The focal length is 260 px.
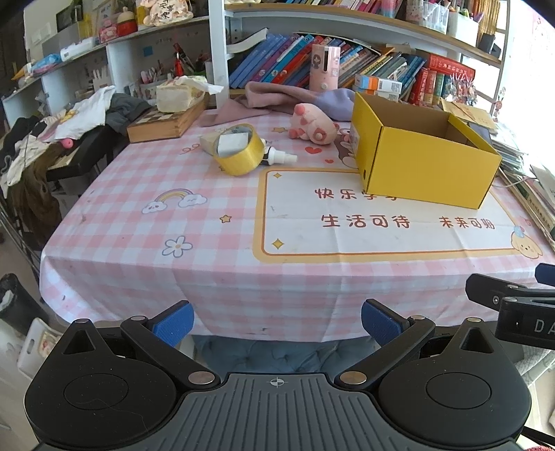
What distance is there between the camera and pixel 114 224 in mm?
342

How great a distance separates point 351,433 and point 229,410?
2.7 centimetres

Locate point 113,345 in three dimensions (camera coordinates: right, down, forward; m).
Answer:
(-0.064, 0.040, 0.079)

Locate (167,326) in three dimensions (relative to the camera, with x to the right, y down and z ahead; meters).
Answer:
(-0.052, 0.040, 0.108)

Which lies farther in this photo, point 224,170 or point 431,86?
point 431,86

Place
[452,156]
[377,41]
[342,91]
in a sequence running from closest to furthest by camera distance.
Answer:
[452,156] → [342,91] → [377,41]

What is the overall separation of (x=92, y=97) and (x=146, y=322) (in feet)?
2.794

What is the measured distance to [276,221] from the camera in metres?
0.347

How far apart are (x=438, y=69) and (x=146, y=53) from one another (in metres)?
1.130

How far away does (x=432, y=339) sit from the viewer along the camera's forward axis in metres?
0.081

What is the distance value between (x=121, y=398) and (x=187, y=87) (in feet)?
2.088

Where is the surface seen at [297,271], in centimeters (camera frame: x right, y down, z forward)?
(2.0, 3.5, 29.0)

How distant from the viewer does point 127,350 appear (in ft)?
0.268

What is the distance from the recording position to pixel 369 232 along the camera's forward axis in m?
0.335

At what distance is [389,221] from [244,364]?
0.740 metres

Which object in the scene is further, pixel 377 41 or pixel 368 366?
pixel 377 41

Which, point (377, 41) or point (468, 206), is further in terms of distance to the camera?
point (377, 41)

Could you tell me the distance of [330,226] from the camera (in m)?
0.343

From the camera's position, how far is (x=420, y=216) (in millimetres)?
362

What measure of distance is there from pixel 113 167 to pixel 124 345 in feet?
1.752

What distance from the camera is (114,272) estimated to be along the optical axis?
302mm

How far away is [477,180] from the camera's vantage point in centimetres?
34.1

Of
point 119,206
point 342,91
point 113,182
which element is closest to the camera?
point 119,206
